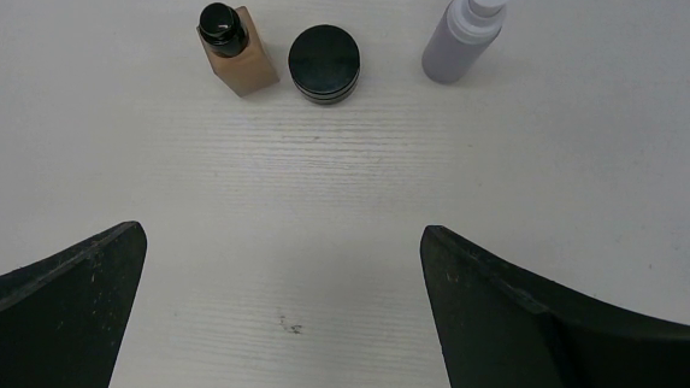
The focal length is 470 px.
A sideways reach starts at the loose compact and ends at the pale bottle at [466, 34]. Which image direction is that, right or left?
Answer: Right
If a robot mixed up left and right and fetched what it thought was the right one of the pale bottle at [466, 34] and the loose compact in this image, which would it bring, the loose compact or the pale bottle at [466, 34]?
Answer: The loose compact
For a person standing where the camera is and facing the same way, which hand, left or right, is nearer to the tan bottle at [240, 51]?
Answer: Left
